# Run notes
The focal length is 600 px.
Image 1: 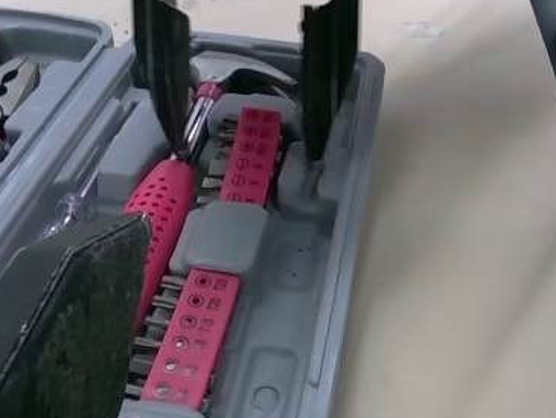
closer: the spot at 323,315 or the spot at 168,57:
the spot at 323,315
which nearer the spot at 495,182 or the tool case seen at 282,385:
the tool case seen at 282,385
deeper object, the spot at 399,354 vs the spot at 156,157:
the spot at 156,157
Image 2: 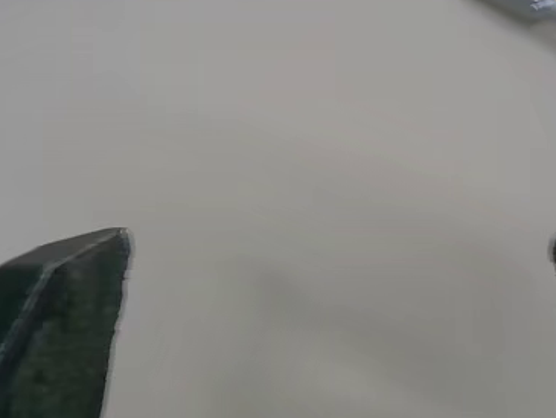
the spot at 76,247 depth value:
3 inches
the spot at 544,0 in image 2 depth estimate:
8 inches
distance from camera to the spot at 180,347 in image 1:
7 inches
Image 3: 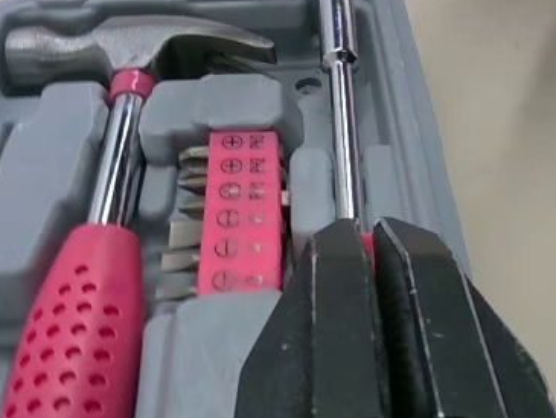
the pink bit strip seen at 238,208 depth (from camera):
5 inches
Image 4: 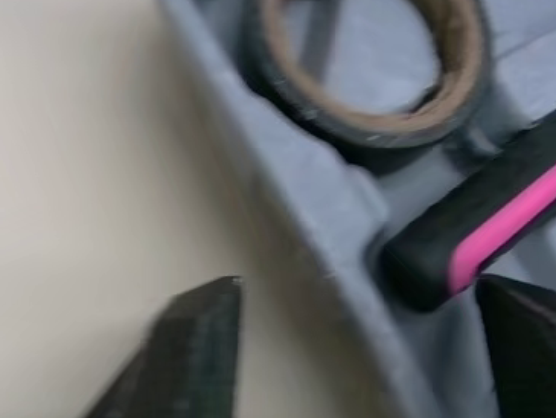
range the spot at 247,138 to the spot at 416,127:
1 inch
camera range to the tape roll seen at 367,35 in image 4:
4 inches
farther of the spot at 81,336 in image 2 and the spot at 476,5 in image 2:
the spot at 476,5 in image 2
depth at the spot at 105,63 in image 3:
6 inches
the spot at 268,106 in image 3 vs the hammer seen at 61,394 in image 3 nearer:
the hammer seen at 61,394 in image 3
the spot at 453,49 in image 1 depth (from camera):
14 inches
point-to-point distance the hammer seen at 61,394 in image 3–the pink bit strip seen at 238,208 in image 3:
2 inches
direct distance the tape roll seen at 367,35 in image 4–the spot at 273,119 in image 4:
1 inch
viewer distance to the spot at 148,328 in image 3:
4 inches
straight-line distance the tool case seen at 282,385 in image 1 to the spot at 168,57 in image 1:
5 inches
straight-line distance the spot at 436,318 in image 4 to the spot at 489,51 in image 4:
2 inches
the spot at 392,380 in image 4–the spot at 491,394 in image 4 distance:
1 inch
